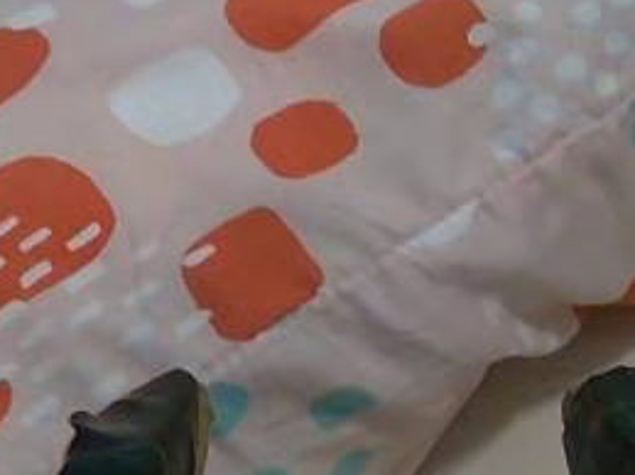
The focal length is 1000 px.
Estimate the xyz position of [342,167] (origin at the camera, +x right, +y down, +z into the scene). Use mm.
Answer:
(5, -16, 224)

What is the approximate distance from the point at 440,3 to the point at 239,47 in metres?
0.05

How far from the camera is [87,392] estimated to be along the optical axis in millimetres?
208

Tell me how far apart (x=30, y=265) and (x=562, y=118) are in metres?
0.12

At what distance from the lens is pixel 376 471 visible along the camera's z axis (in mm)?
250

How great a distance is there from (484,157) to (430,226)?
0.02 metres

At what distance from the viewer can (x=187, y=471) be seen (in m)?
0.10

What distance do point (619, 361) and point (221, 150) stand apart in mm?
148

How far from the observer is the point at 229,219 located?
219 millimetres

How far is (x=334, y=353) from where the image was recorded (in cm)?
22.0

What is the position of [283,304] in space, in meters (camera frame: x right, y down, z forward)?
(-0.008, 0.015, 0.217)

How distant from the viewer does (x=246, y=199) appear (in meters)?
0.22

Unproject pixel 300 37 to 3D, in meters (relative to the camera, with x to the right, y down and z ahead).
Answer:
(-0.004, -0.046, 0.232)

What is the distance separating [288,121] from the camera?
0.23 meters

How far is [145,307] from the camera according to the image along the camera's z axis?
212 mm

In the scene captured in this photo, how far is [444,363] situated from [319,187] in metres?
0.05

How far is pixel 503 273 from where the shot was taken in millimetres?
231

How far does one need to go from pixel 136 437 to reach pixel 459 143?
0.508ft
